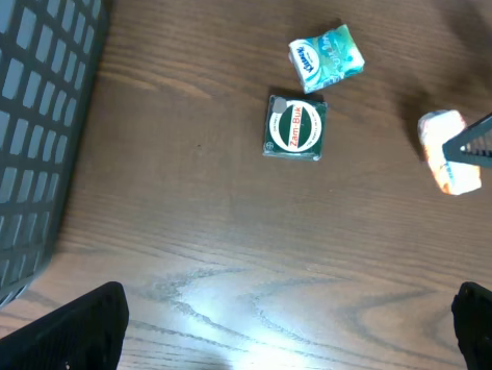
Determine the axial distance between the fingertips and the mint wipes pack at (325, 56).

30.9 centimetres

Where does the mint wipes pack at (325, 56) sit laterally compared with the fingertips?

right 3.9 centimetres

